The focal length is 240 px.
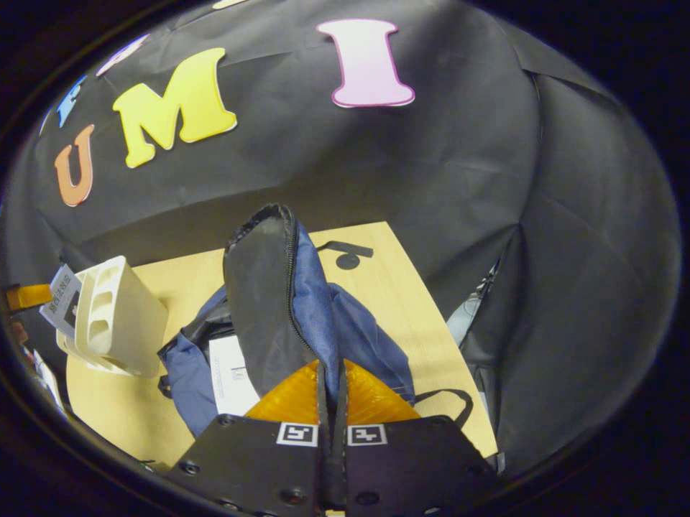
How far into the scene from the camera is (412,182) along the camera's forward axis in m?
0.556

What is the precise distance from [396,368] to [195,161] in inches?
25.25

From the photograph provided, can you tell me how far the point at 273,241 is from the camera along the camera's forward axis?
0.564 ft

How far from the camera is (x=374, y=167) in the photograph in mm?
520

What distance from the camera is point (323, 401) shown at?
84mm

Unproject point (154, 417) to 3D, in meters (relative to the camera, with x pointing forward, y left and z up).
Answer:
(0.233, 0.368, -0.341)

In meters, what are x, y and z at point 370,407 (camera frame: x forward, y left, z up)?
(0.081, -0.012, -0.070)

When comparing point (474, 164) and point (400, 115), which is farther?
point (474, 164)

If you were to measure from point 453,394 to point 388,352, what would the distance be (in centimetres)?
13.8

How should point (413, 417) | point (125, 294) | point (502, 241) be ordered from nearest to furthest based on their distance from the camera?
point (413, 417) → point (125, 294) → point (502, 241)

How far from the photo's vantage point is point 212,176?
1.562 feet

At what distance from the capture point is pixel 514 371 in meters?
0.649

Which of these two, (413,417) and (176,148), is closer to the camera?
(413,417)

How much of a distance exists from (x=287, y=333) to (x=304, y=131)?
47.2cm

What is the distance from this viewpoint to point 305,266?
0.150 meters

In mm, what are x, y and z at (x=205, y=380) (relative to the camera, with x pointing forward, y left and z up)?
(297, 235, -231)

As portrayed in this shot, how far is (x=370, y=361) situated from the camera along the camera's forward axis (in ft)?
0.994

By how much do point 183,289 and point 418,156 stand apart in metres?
0.706

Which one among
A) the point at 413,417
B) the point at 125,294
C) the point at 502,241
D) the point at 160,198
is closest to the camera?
the point at 413,417

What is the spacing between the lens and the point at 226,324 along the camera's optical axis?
373 mm

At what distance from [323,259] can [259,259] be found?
1.294 ft

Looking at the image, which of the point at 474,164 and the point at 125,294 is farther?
the point at 474,164

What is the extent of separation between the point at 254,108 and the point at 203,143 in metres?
0.154
